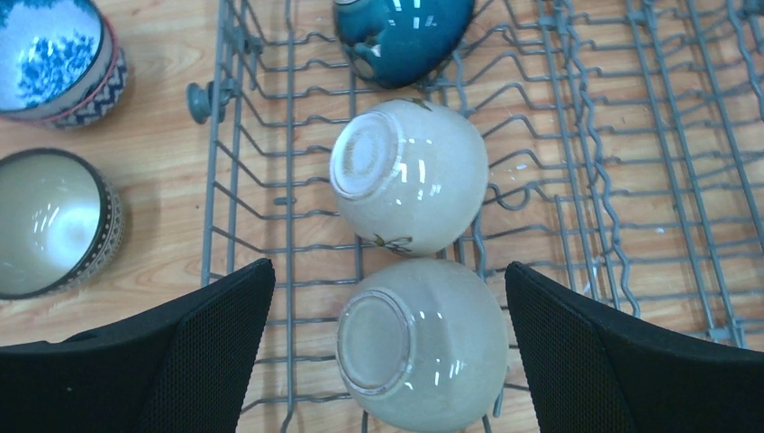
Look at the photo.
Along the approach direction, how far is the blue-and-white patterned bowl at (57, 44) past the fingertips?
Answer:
0.249 m along the approach axis.
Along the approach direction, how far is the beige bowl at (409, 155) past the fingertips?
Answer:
0.103 m along the approach axis.
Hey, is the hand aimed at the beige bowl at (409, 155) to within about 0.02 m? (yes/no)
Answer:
No.
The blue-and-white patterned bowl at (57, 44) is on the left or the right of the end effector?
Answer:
That's left.
